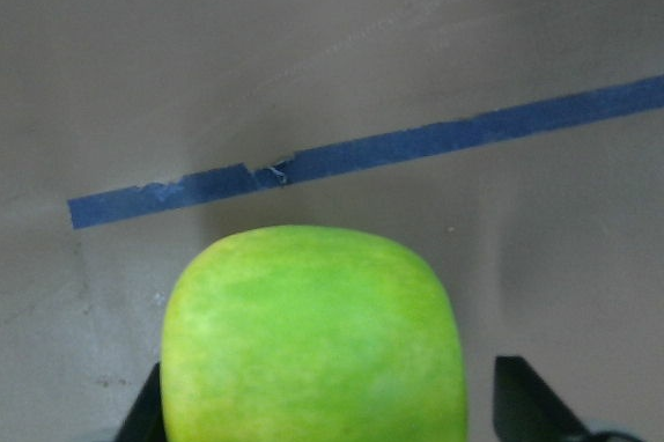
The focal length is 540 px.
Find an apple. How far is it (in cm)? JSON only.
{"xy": [312, 346], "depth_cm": 12.5}
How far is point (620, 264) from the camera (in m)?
0.18
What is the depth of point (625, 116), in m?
0.17
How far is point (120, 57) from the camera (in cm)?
16.9
